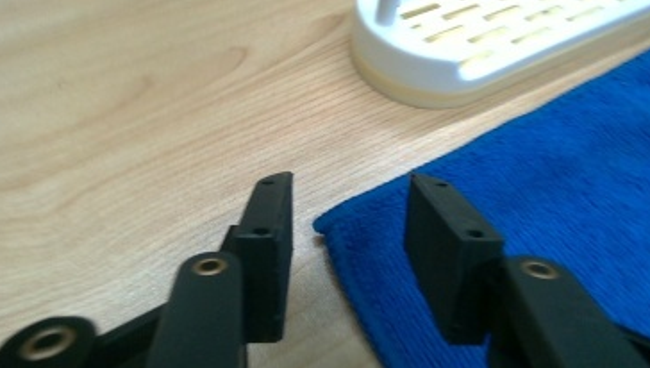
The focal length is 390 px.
the spot at pixel (620,336) camera distance (cm): 5.6
depth gap the spot at pixel (270,27) vs the spot at pixel (391,29) (cm): 3.5
depth reading for the spot at pixel (474,356) (cm): 10.7
the spot at pixel (38,190) distance from viewpoint (cm): 12.9
camera range to the spot at pixel (165,281) (cm): 11.6
